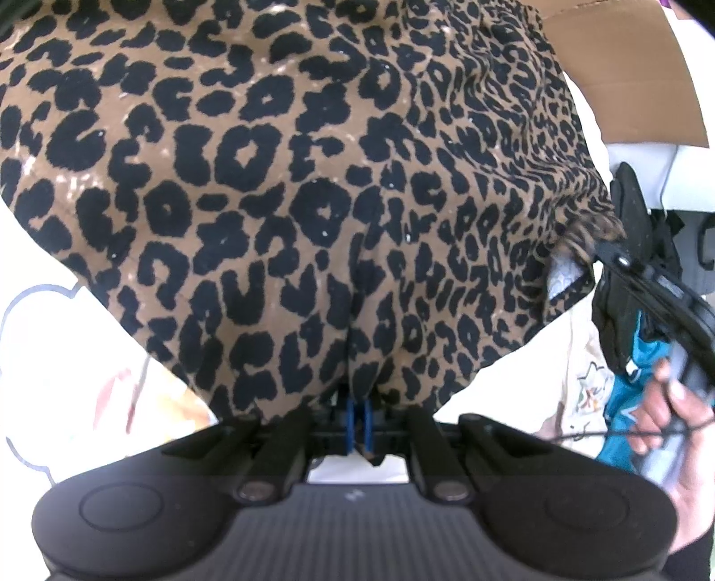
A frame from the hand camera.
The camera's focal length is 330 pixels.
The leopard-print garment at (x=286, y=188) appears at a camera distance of 5 in.
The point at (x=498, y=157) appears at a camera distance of 8 in.
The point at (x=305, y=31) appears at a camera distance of 4 in.
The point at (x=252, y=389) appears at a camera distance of 5 in.
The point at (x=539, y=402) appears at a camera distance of 11 in.
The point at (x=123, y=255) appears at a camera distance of 4 in.
